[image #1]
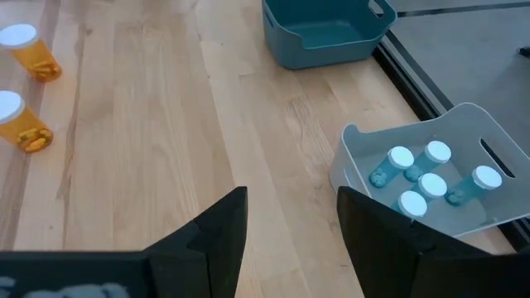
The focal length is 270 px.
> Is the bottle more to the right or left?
right
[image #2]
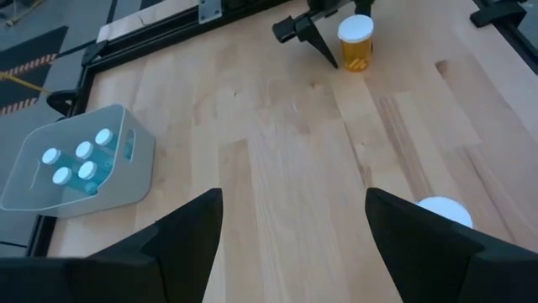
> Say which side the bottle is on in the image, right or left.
left
